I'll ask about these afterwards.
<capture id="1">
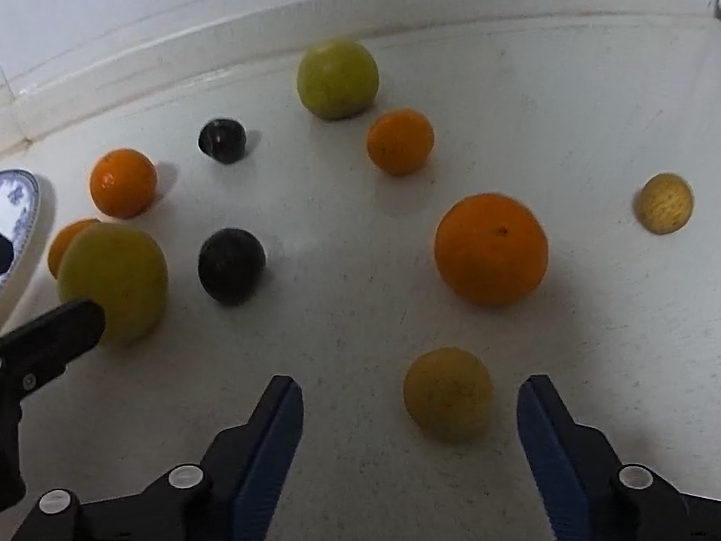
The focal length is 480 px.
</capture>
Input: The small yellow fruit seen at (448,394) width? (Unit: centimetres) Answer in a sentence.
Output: The small yellow fruit seen at (448,394) measures 2.7 cm across.
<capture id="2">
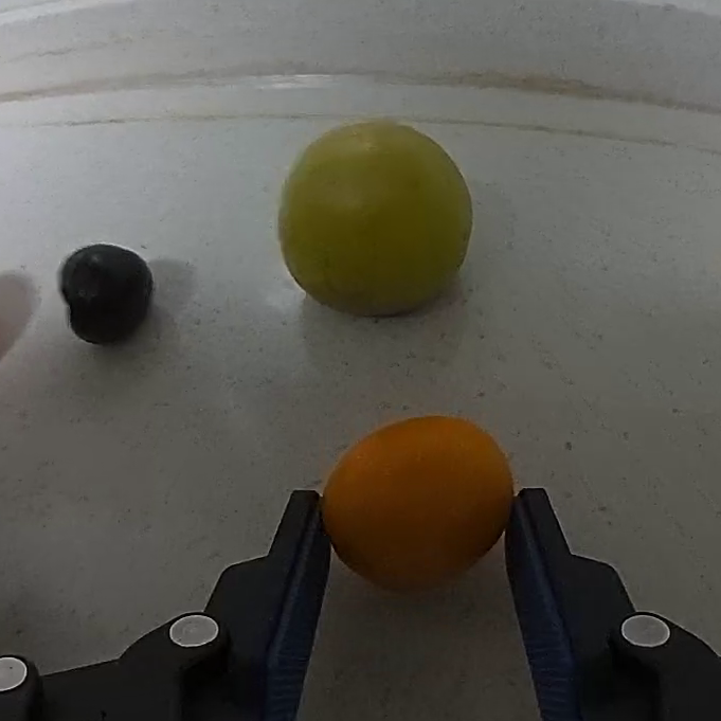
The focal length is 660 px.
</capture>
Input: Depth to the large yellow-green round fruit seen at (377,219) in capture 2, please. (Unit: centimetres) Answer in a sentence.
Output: From the lens, the large yellow-green round fruit seen at (377,219) in capture 2 is about 14.6 cm away.
